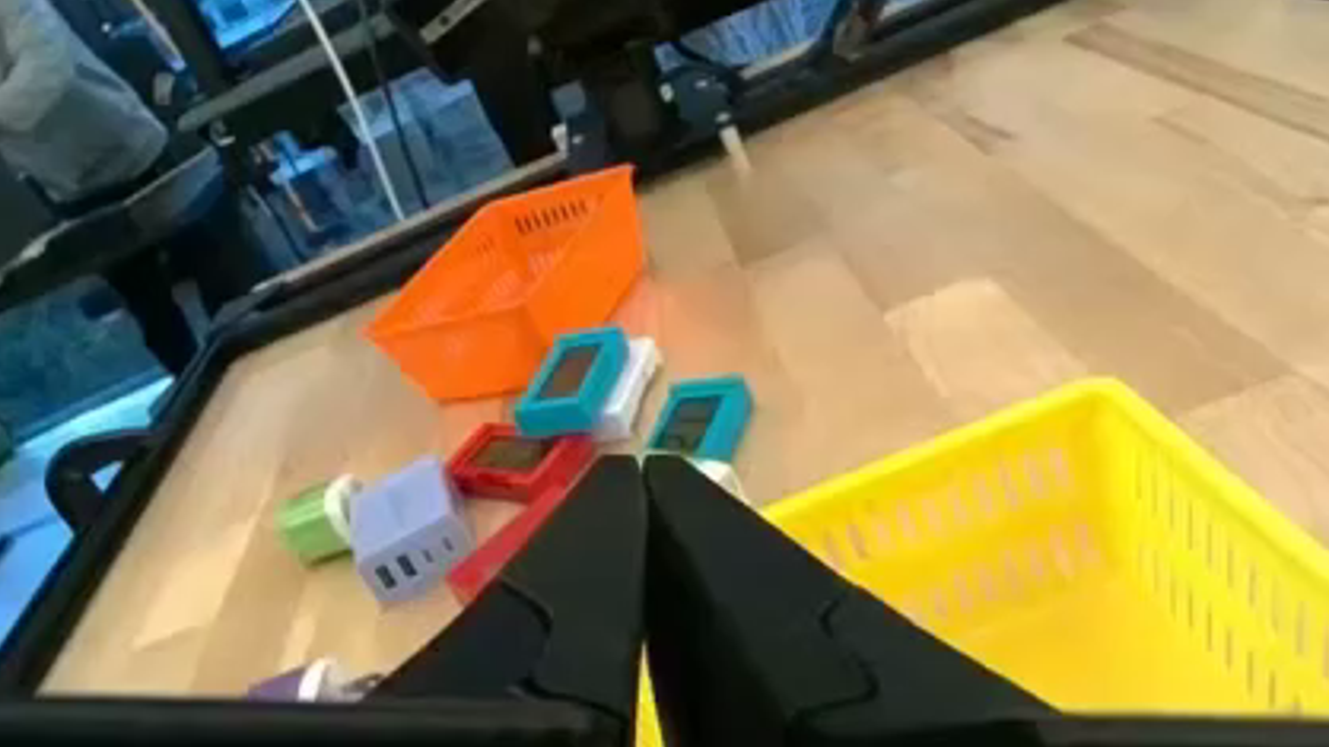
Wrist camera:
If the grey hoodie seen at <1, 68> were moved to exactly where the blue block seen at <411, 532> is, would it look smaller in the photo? no
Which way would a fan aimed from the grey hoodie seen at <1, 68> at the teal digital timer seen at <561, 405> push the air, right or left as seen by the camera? right
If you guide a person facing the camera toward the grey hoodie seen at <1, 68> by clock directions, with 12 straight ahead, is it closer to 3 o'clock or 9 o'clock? 3 o'clock
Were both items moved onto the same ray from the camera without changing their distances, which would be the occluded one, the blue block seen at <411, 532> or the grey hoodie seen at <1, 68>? the grey hoodie
